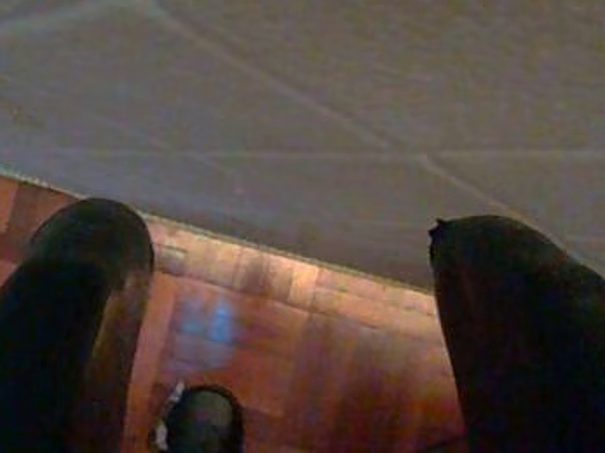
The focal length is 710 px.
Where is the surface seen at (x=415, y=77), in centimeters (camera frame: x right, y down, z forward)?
(2.4, -3.2, 15.3)

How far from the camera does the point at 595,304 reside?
0.073 metres

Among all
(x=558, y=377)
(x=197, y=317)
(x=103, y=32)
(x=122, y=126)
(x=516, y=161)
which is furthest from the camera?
(x=197, y=317)

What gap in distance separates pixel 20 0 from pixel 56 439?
12.8 centimetres

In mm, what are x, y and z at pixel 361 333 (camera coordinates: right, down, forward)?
(56, 103, 690)

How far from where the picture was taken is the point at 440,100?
0.163 m

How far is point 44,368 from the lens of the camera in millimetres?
63

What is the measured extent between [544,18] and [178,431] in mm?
598

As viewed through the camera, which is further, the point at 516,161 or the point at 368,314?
the point at 368,314

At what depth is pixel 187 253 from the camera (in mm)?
675

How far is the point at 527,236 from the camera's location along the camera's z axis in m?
0.091

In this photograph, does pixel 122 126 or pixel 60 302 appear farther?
pixel 122 126

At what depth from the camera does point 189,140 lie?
0.250m

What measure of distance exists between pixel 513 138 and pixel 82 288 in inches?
5.21

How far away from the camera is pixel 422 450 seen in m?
0.697

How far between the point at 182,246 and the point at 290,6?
55.8 centimetres

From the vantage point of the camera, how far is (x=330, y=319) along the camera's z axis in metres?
0.687

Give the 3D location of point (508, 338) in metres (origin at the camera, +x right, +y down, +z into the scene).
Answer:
(0.022, 0.012, 0.078)

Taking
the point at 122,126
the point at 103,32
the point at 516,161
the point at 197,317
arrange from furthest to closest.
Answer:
the point at 197,317
the point at 122,126
the point at 516,161
the point at 103,32

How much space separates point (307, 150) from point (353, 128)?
1.50 inches

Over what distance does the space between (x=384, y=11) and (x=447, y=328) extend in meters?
0.059

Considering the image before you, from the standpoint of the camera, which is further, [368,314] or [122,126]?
[368,314]

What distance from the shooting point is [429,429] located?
2.289 ft
